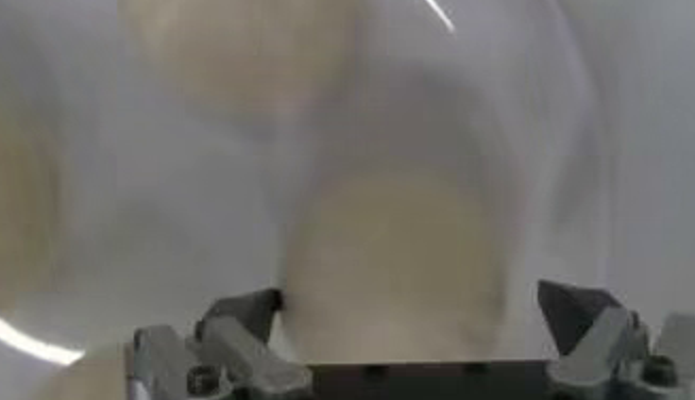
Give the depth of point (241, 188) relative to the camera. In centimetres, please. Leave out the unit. 25.5
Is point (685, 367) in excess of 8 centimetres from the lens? yes
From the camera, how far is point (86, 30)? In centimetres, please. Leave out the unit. 24.9
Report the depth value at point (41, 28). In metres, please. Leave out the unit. 0.247
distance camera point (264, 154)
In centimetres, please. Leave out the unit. 25.5
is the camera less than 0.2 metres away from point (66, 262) no
